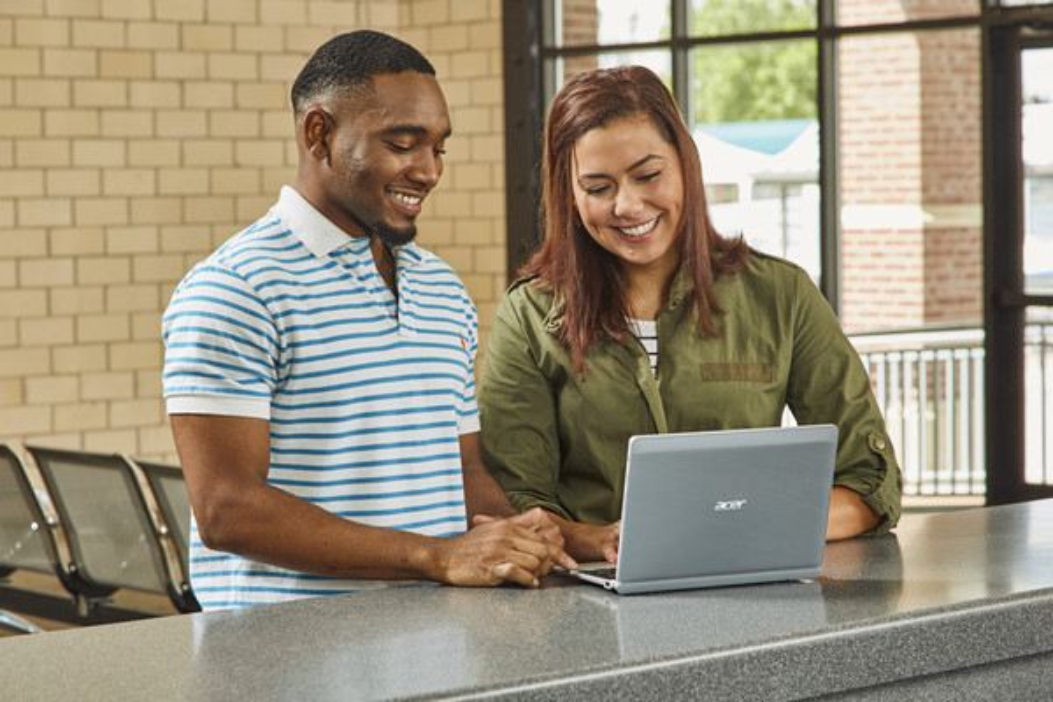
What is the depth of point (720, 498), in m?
1.96
